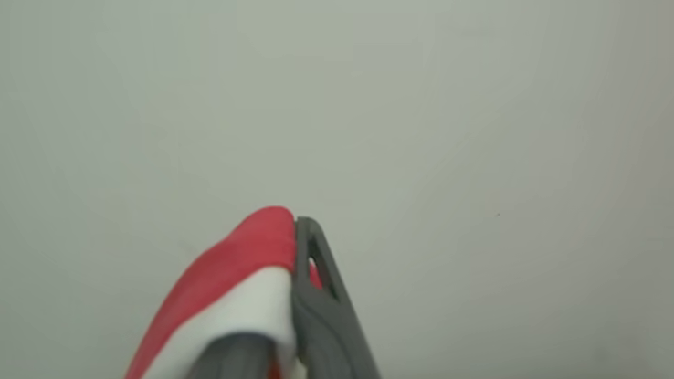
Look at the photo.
How long would a straight line from the spot at (162, 89) to the spot at (86, 1) be?
(A) 8 inches (B) 6 inches (C) 12 inches
Answer: (B) 6 inches
Now determine: the spot at (249, 125) or the spot at (398, 365), which is farther from the camera?
(A) the spot at (249, 125) (B) the spot at (398, 365)
Answer: (B) the spot at (398, 365)
Find the distance between the spot at (249, 125) and the spot at (322, 6).
(A) 15 inches (B) 30 inches (C) 8 inches
Answer: (C) 8 inches
What's the depth to the spot at (322, 6)?
(A) 26 inches (B) 12 inches (C) 18 inches
Answer: (A) 26 inches
